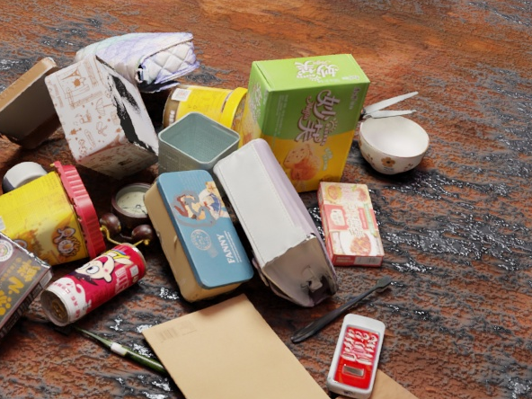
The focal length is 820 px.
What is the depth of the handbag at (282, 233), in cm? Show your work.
Edges: (237, 149), (314, 305)
Physical size ≈ 23.2 cm
Size in the image = sqrt((314 - 237)^2 + (305 - 149)^2) = 174 px
Distance from the camera = focal length * physical size / size in the image = 820 * 23.2 / 174 = 109.3 cm
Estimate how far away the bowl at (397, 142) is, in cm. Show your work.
Edges: (359, 145), (429, 145)
Physical size ≈ 11.2 cm
Size in the image = 429 - 359 = 70 px
Distance from the camera = focal length * physical size / size in the image = 820 * 11.2 / 70 = 131.2 cm
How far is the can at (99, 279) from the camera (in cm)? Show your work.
Edges: (45, 313), (142, 254)
Physical size ≈ 14.1 cm
Size in the image = sqrt((142 - 45)^2 + (313 - 254)^2) = 114 px
Distance from the camera = focal length * physical size / size in the image = 820 * 14.1 / 114 = 101.4 cm
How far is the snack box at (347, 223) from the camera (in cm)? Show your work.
Edges: (343, 182), (357, 265)
Physical size ≈ 12.4 cm
Size in the image = sqrt((357 - 343)^2 + (265 - 182)^2) = 84 px
Distance from the camera = focal length * physical size / size in the image = 820 * 12.4 / 84 = 121.0 cm
